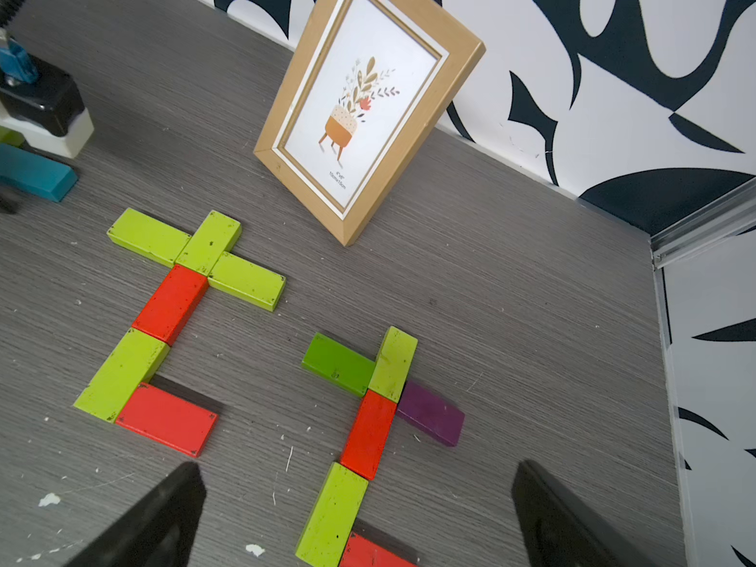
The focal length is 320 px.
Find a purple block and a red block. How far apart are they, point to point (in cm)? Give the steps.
Purple block: at (425, 408), depth: about 27.9 cm
Red block: at (157, 414), depth: about 23.1 cm
Gap across the image: about 20.0 cm
Depth gap = 27.9 - 23.1 = 4.8 cm
Total distance = sqrt(gap across the image^2 + depth gap^2) = sqrt(20.0^2 + 4.8^2) = 20.6 cm
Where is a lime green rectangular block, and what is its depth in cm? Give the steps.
Location: (141, 234)
Opposite edges: (115, 222), (181, 251)
Apparent span = sqrt((181 - 115)^2 + (251 - 222)^2) = 72 px
Actual span: about 6.0 cm
Distance from the camera = focal length * actual span / apparent span = 320 * 6.0 / 72 = 26.7 cm
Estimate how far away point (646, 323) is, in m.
0.40
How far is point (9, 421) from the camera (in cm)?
22.6
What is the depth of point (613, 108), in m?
0.40
